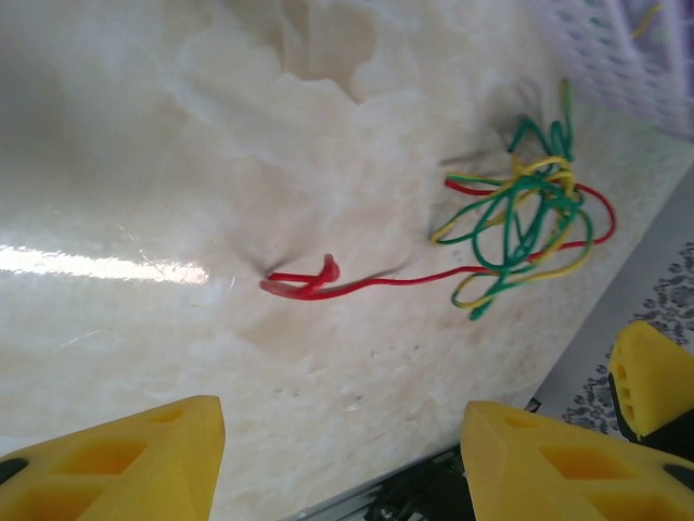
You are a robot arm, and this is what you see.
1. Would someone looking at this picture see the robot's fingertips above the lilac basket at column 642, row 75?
no
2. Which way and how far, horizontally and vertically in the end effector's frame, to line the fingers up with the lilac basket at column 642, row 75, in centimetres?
12.4cm to the right; 6.5cm up
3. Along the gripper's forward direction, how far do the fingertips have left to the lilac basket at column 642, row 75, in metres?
~0.123m
